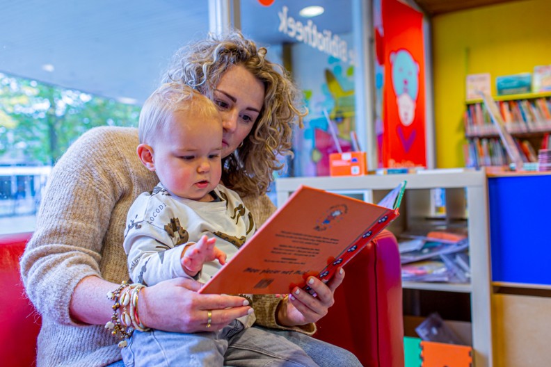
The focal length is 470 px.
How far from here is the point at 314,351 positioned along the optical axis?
1116 millimetres

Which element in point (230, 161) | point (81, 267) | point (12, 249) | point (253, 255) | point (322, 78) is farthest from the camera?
point (322, 78)

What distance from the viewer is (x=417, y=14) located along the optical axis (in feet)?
13.5

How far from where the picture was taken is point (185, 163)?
970mm

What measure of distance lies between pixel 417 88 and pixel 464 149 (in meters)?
1.21

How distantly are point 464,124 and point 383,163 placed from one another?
2348 mm

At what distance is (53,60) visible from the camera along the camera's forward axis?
1.80 meters

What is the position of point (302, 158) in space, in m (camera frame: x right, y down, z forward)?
(0.21, -0.19, 3.64)

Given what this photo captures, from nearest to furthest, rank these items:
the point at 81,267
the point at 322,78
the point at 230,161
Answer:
the point at 81,267 < the point at 230,161 < the point at 322,78

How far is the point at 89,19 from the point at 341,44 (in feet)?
7.29

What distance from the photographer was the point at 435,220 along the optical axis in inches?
96.7

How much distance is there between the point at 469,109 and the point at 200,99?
4.56m

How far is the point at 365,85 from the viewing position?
155 inches

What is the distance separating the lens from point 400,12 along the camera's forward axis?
146 inches

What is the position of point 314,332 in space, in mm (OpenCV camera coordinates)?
(104, 395, 1238)

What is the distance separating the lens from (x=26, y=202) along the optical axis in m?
1.57

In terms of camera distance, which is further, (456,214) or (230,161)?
(456,214)

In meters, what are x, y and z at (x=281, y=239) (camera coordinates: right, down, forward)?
(0.01, 0.09, 0.72)

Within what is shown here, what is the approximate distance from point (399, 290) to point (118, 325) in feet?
2.74

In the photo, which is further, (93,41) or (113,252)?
(93,41)

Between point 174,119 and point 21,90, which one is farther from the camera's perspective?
point 21,90

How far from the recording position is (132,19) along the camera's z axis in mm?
2252

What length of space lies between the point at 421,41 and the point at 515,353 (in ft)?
10.3
